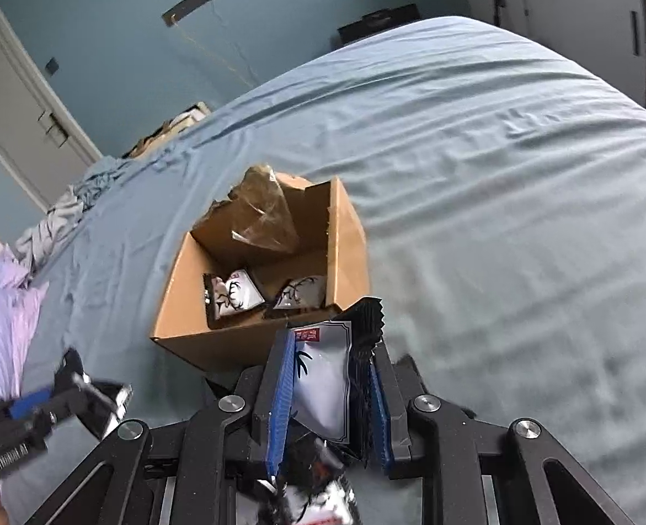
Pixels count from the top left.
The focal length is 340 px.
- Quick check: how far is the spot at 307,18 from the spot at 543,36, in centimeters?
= 113.0
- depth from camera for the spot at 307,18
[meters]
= 1.414
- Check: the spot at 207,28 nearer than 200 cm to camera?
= yes
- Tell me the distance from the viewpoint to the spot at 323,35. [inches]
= 57.8
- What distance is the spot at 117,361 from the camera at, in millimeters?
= 402
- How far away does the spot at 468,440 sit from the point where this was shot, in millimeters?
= 64
